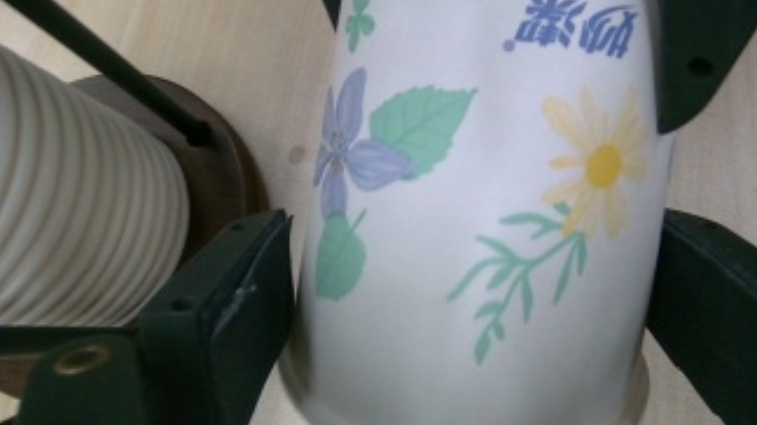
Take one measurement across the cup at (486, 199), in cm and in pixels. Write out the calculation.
Actual span ≈ 4.6 cm
Edge pixels: (313, 182), (660, 217)
Span in pixels = √((660 - 313)² + (217 - 182)²) = 349 px
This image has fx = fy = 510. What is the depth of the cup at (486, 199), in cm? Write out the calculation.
Distance from the camera = focal length × actual span / span in pixels = 510 × 4.6 / 349 = 6.7 cm
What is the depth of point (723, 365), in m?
0.07
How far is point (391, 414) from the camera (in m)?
0.07
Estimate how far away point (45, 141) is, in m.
0.11
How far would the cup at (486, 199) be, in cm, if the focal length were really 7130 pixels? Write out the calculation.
Distance from the camera = focal length × actual span / span in pixels = 7130 × 4.6 / 349 = 94.0 cm
